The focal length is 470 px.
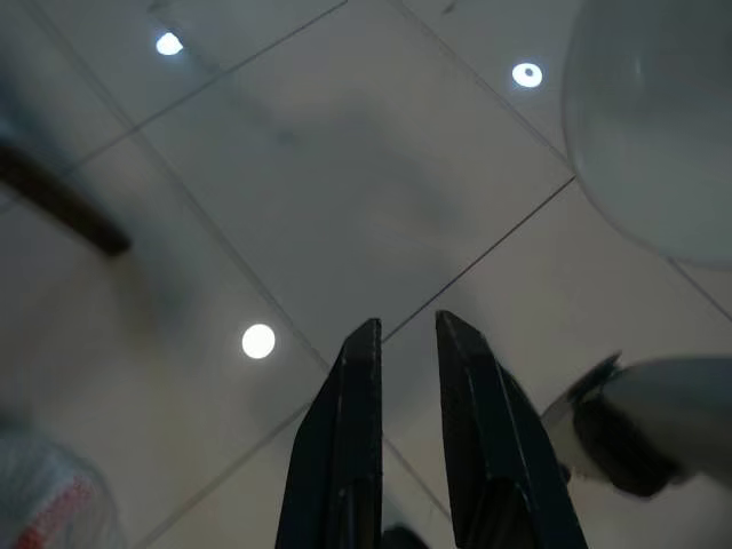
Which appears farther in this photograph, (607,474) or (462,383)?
(607,474)

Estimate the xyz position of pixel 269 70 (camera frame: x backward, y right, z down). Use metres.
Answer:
(-0.908, -0.197, -0.401)

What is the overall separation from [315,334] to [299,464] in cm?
70.1

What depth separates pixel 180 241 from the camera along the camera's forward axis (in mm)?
829

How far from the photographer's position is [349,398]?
8.0 centimetres

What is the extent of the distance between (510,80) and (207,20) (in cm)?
62.4

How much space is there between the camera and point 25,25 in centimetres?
92.7

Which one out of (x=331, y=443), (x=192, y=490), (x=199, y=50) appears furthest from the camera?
(x=199, y=50)

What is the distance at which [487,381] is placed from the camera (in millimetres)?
82

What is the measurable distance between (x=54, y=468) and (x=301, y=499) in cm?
79.9

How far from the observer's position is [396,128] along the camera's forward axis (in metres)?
0.878

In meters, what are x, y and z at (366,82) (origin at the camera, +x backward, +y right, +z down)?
(-0.907, -0.007, -0.375)

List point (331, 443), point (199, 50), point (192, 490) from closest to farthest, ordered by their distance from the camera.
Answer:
point (331, 443)
point (192, 490)
point (199, 50)

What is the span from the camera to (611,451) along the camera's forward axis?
371 mm

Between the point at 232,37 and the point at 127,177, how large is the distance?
0.355 metres

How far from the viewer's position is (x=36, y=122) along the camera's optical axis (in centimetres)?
87.1

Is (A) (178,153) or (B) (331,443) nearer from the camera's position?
(B) (331,443)

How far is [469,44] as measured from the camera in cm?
94.3

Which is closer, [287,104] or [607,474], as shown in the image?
[607,474]

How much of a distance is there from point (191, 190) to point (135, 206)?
0.341ft

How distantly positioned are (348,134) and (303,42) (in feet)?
0.764

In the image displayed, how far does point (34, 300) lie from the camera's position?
0.838 m

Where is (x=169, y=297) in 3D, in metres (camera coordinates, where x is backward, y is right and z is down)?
(-0.812, -0.349, 0.040)
